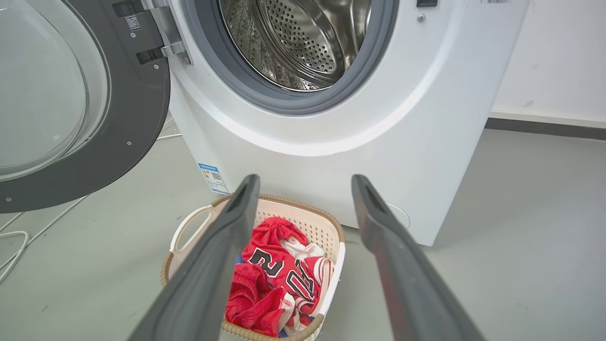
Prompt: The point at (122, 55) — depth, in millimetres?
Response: 368

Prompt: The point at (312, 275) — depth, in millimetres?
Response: 433

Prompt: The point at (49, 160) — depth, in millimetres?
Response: 367

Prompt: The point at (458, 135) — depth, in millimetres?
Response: 326

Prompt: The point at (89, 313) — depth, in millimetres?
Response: 501

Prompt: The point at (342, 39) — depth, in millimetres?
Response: 665

